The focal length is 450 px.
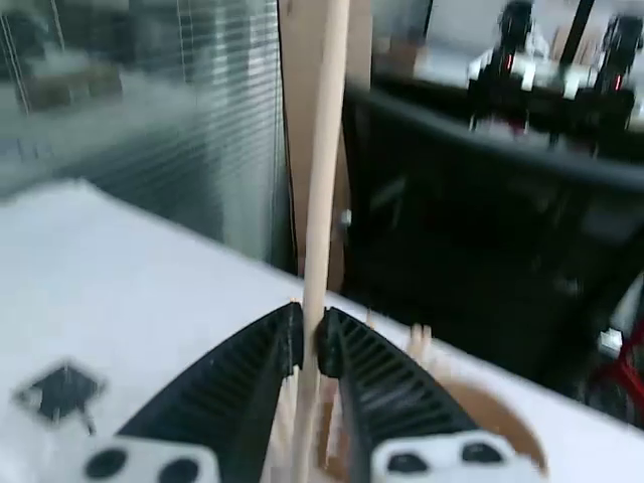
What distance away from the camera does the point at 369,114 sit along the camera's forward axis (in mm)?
660

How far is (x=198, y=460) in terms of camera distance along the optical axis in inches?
2.86

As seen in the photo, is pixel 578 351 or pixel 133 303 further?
pixel 578 351

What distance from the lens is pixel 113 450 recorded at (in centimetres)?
7.5

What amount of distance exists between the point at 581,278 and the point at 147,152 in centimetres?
77.5

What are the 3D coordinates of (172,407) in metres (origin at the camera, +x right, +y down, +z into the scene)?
(-0.031, 0.032, 0.088)

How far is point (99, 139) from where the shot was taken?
2.584ft

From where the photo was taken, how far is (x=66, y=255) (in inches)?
21.32

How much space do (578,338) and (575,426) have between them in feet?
0.94

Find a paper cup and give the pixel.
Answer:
(498, 408)

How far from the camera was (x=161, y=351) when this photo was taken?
441mm

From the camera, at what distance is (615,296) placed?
60.7 centimetres

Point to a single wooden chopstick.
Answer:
(322,182)

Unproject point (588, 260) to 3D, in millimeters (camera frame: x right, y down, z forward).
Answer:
(341, 24, 604)

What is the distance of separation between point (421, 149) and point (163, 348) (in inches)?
16.78

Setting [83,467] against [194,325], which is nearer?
[83,467]

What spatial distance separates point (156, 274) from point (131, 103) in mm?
444

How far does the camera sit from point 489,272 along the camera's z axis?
2.261 ft

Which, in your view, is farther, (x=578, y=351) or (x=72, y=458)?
(x=578, y=351)
